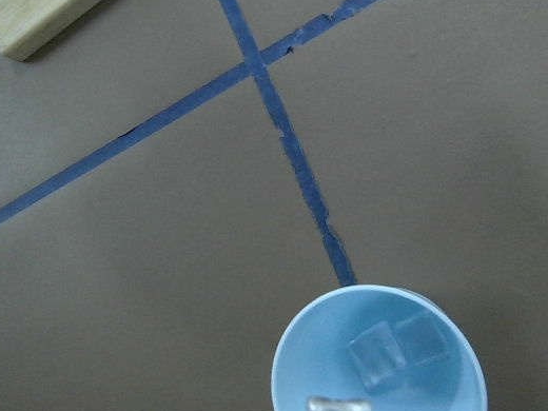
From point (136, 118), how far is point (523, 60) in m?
0.22

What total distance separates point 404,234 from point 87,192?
0.20 m

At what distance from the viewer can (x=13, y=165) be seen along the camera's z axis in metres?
0.35

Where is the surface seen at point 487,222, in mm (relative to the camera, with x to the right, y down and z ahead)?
(105, 9, 236)

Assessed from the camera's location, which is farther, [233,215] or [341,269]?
[233,215]

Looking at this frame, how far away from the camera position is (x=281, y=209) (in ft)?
0.91

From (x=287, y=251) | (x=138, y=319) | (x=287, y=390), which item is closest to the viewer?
(x=287, y=390)

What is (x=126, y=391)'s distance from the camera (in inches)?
12.15

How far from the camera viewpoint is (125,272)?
31.3cm

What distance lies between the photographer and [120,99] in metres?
0.32

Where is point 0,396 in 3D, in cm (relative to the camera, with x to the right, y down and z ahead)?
(-19.1, 13.4, 34.6)

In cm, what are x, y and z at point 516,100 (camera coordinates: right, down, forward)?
(11.9, -5.1, 23.4)

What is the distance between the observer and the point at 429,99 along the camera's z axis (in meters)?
0.25

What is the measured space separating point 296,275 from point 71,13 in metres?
0.23

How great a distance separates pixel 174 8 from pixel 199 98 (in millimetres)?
60

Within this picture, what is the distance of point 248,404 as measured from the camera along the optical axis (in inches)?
10.95

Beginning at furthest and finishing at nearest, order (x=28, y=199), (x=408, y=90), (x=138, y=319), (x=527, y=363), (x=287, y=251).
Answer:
(x=28, y=199), (x=138, y=319), (x=287, y=251), (x=408, y=90), (x=527, y=363)

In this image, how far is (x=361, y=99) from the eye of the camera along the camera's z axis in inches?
10.31

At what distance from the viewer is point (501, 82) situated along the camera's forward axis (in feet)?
0.78

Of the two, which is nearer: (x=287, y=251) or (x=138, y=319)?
(x=287, y=251)

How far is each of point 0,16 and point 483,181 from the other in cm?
32.9

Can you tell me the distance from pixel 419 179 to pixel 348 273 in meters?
0.06

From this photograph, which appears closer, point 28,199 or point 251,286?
point 251,286
